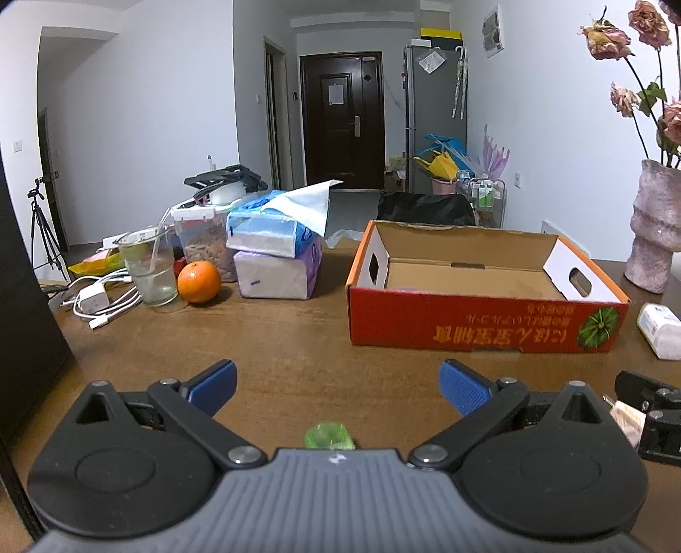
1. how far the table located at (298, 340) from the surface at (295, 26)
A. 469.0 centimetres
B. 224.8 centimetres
A
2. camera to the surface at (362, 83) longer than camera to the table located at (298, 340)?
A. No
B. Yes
B
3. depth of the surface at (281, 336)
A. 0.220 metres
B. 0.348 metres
B
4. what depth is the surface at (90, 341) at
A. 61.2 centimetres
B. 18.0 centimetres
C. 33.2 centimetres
C
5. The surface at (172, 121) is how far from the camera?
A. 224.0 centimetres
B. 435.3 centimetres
A
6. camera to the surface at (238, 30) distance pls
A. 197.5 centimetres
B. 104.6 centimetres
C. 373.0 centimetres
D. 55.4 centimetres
A
